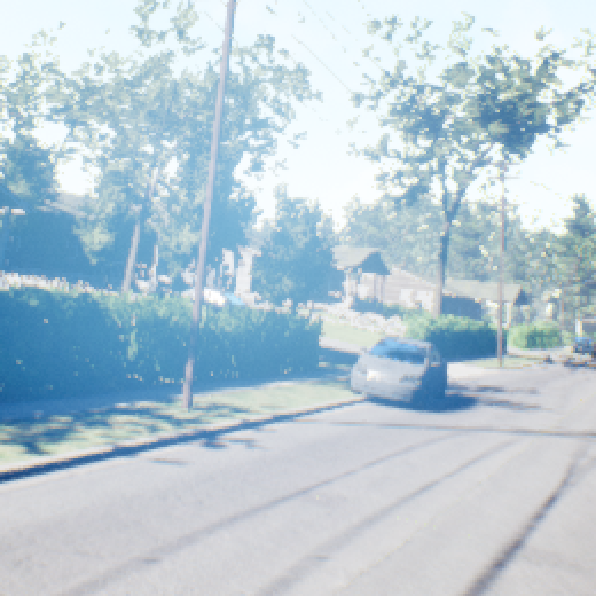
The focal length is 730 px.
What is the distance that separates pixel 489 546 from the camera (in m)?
9.48

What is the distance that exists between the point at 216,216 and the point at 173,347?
13.9 m

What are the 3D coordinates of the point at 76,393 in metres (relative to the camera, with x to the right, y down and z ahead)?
(-4.53, 1.82, 15.31)

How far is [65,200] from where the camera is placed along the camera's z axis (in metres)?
47.9

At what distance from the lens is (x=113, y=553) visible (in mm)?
7509

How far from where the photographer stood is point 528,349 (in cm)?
6884

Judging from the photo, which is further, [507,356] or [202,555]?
[507,356]

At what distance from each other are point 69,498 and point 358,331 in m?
45.5

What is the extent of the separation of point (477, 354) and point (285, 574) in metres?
46.7

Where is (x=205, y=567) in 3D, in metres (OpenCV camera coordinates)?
(-0.91, 2.38, 7.51)

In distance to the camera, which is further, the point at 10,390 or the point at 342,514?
the point at 10,390

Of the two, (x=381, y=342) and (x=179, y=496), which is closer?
(x=179, y=496)

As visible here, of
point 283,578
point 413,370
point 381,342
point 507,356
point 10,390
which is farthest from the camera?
point 507,356

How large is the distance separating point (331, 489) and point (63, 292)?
753 cm

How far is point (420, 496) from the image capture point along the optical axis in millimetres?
11377

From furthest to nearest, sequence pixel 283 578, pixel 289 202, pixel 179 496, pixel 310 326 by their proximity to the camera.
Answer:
pixel 289 202 → pixel 310 326 → pixel 179 496 → pixel 283 578

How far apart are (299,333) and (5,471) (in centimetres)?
1665

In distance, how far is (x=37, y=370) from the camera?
1428 centimetres

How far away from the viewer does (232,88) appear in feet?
68.5

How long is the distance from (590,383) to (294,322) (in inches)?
712

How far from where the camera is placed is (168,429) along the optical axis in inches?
515

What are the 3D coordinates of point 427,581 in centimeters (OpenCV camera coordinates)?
(117, 257, 801)

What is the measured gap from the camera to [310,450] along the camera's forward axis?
13569 millimetres
